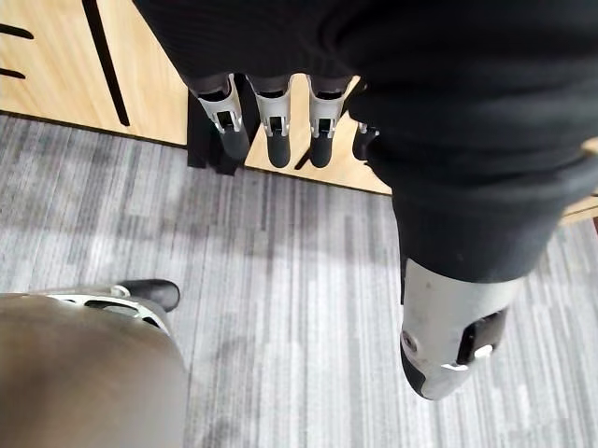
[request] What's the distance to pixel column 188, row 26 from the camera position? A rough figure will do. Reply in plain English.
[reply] In this image, the depth of pixel column 188, row 26 is roughly 0.07 m.
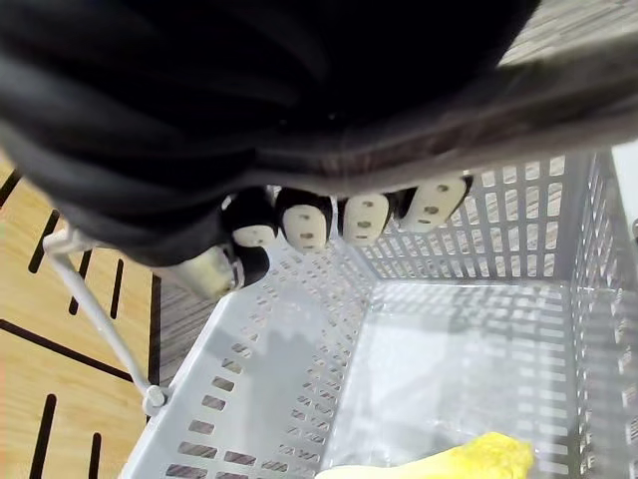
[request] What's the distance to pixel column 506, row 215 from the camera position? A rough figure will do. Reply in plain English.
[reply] In this image, the depth of pixel column 506, row 215 is roughly 0.25 m.
